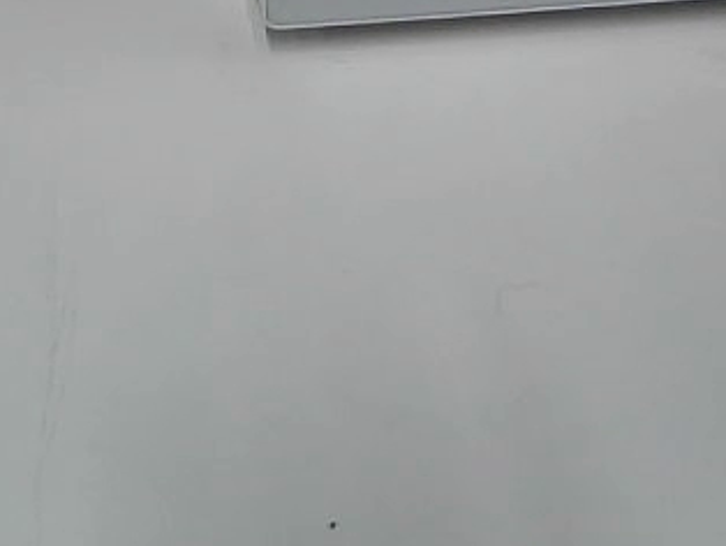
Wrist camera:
Find the depth of the surface at 660,355. I need it in centimeters. Roughly is fine. Tell me briefly. Roughly 44cm from the viewpoint.
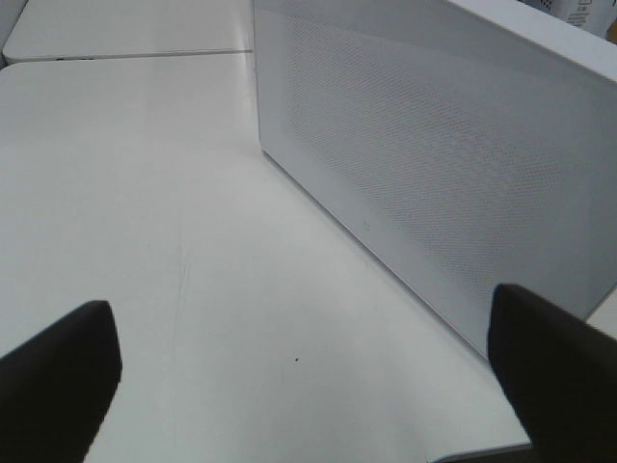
Find the depth of the surface at 83,157. I need it in centimeters. Roughly is fine. Tell me briefly. Roughly 54cm from the viewpoint.
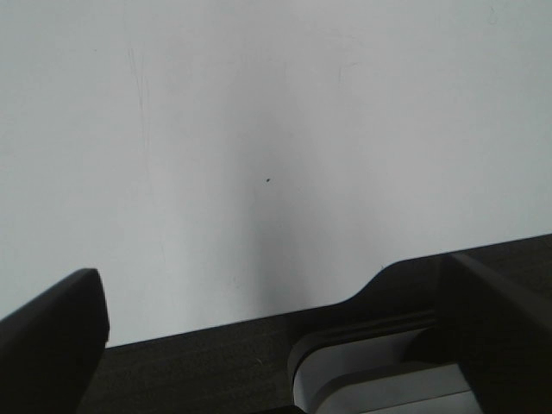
Find the depth of the surface at 155,93. I need it in centimeters. Roughly is fine. Tell me briefly. Roughly 36cm from the viewpoint.
